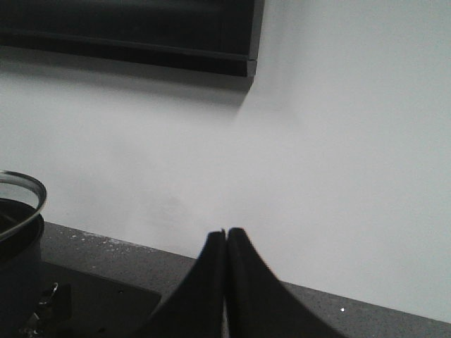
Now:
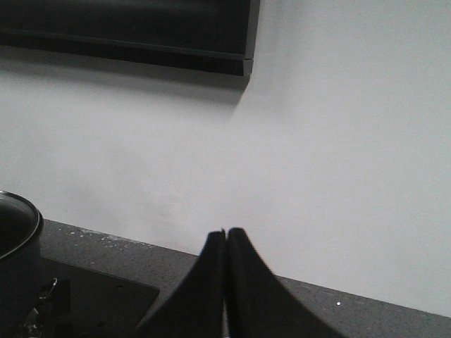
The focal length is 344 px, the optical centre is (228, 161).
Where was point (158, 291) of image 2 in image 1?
[159, 296]
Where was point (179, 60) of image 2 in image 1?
[182, 62]
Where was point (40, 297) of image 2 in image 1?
[40, 302]
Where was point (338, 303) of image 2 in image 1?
[342, 309]
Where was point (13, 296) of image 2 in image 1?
[12, 301]
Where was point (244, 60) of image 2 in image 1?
[248, 61]
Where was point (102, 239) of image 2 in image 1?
[104, 242]
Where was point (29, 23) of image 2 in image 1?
[31, 24]
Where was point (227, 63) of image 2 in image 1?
[230, 64]
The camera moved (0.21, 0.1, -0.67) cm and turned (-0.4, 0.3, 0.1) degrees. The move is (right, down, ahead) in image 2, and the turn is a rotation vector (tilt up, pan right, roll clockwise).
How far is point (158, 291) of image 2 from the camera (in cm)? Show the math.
Match in image 1: (159, 296)
Lens distortion: small
Without the rotation = (159, 296) rotated by (0.4, -0.3, -0.1) degrees = (158, 293)
Shift in y = 293 − 291 = 2 px, too small to triangulate
Depth ≈ 47.4 cm
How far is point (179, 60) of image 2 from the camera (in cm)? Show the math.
Match in image 1: (182, 62)
Lens distortion: small
Without the rotation = (182, 62) rotated by (0.4, -0.3, -0.1) degrees = (180, 59)
Shift in x = 180 − 179 = 1 px, too small to triangulate
Depth ≈ 42.1 cm
